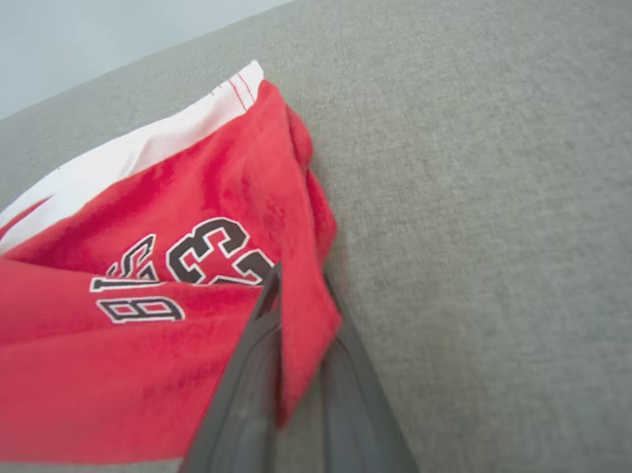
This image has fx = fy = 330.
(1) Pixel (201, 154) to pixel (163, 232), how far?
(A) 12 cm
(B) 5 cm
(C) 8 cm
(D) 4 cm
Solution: (D)
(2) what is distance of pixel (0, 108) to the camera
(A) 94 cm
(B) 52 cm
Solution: (B)
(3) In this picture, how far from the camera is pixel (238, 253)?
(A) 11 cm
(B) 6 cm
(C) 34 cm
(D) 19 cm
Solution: (A)
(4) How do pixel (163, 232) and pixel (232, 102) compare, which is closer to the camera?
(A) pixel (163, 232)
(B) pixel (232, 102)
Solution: (A)
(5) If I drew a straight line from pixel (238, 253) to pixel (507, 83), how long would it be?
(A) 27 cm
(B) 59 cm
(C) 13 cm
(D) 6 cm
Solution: (C)
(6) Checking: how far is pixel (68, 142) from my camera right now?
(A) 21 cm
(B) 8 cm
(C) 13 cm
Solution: (A)
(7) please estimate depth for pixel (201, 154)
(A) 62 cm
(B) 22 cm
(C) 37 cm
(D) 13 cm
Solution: (D)
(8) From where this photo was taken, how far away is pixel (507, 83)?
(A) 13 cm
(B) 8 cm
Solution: (A)
